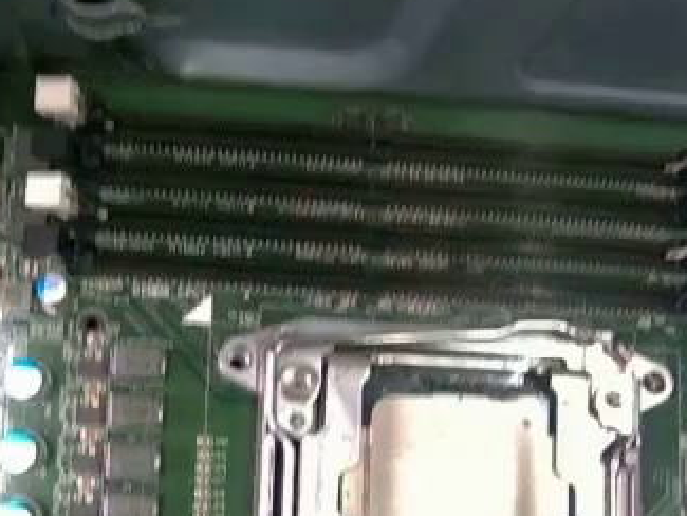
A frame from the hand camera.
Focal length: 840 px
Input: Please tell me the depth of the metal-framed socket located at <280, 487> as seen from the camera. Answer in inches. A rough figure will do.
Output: 7 inches
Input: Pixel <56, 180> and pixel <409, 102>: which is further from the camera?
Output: pixel <409, 102>
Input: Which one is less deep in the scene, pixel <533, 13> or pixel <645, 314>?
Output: pixel <533, 13>
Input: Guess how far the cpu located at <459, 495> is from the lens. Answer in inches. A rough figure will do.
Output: 7 inches
